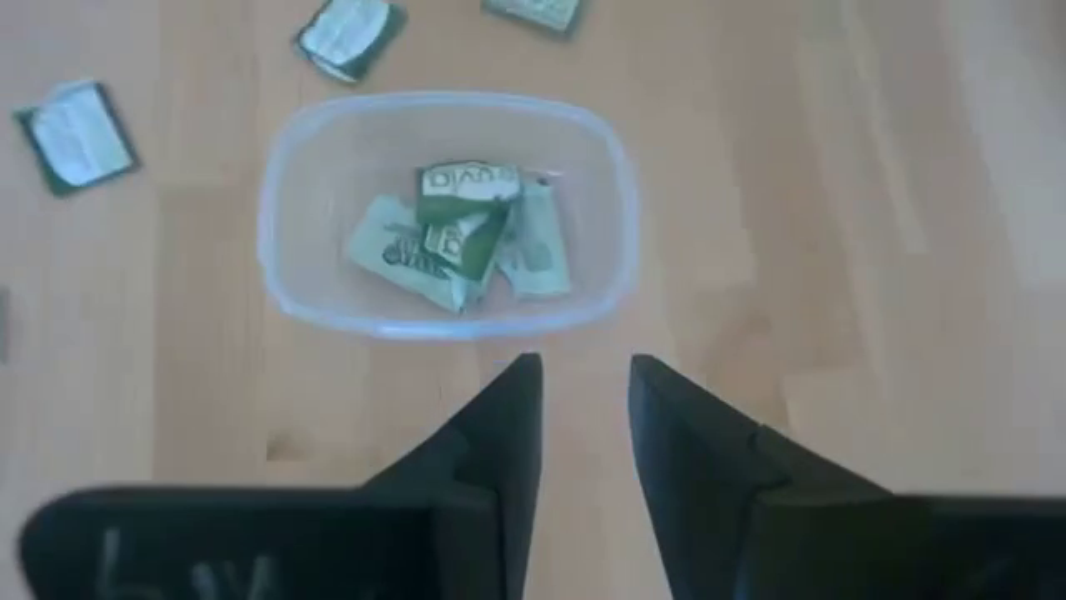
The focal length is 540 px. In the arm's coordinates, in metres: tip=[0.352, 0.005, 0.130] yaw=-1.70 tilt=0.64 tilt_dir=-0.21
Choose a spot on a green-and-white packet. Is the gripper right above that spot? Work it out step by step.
Green-and-white packet: at (530, 259)
Where the gripper would land: (536, 425)
Gap right in the picture ≈ -0.004 m
Gap up in the picture ≈ 0.072 m
Picture right, in the arm's axes = (cos(yaw), sin(yaw)) = (cos(-1.70), sin(-1.70)) = (-0.129, -0.992)
Picture up, in the arm's axes = (-sin(yaw), cos(yaw)) = (0.992, -0.129)
Move = gap right · picture right + gap up · picture up = -0.004 · (-0.129, -0.992) + 0.072 · (0.992, -0.129) = (0.072, -0.005) m
New position = tip + move = (0.352, 0.005) + (0.072, -0.005) = (0.424, 0.000) m
Length of the move = √(0.072² + (-0.005)²) = 0.072 m
Lined up (within 0.02 m)? 0.072 ≥ 0.02, so no
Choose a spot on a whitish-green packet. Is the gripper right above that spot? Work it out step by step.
Whitish-green packet: at (468, 189)
Where the gripper would land: (536, 425)
Gap right in the picture ≈ -0.032 m
Gap up in the picture ≈ 0.103 m
Picture right, in the arm's axes = (cos(yaw), sin(yaw)) = (cos(-1.70), sin(-1.70)) = (-0.129, -0.992)
Picture up, in the arm's axes = (-sin(yaw), cos(yaw)) = (0.992, -0.129)
Move = gap right · picture right + gap up · picture up = -0.032 · (-0.129, -0.992) + 0.103 · (0.992, -0.129) = (0.106, 0.018) m
New position = tip + move = (0.352, 0.005) + (0.106, 0.018) = (0.458, 0.023) m
Length of the move = √(0.106² + 0.018²) = 0.108 m
Lined up (within 0.02 m)? 0.108 ≥ 0.02, so no
